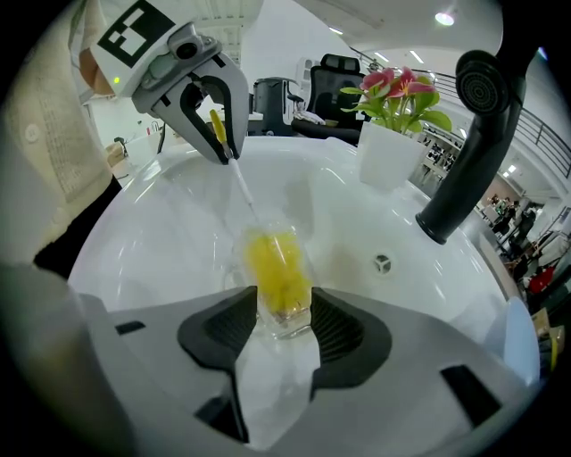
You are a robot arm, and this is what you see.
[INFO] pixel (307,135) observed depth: 0.840m.
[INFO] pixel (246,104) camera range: 0.108m.
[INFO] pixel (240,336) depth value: 0.082m.
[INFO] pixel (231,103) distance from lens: 0.102m.
